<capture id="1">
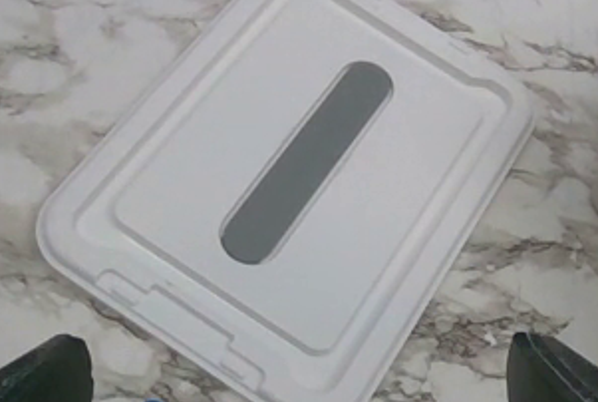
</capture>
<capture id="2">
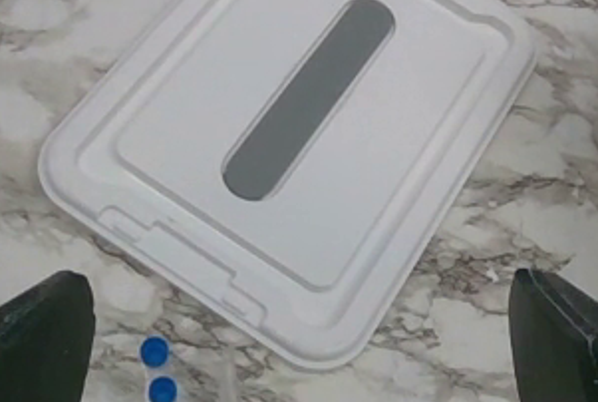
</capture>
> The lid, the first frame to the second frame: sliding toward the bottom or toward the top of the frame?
toward the top
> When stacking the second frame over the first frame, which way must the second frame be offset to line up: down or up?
down
